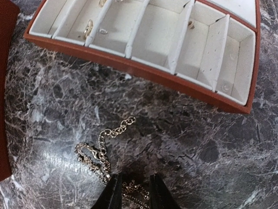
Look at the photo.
**Which one is closer up, the cream slotted tray at x=142, y=70 or the spot at x=111, y=28?
A) the cream slotted tray at x=142, y=70
B) the spot at x=111, y=28**
A) the cream slotted tray at x=142, y=70

**How far from the camera would you say the spot at x=117, y=27 is?
A) 16 centimetres
B) 5 centimetres
C) 9 centimetres**
C) 9 centimetres

**For this image, determine the depth of the spot at x=229, y=174.
A) 9 centimetres
B) 13 centimetres
C) 19 centimetres
D) 6 centimetres**
A) 9 centimetres

**Tell me the distance between the spot at x=132, y=11 and the cream slotted tray at x=142, y=70.
A) 3 centimetres
B) 5 centimetres
C) 4 centimetres
D) 2 centimetres**
B) 5 centimetres

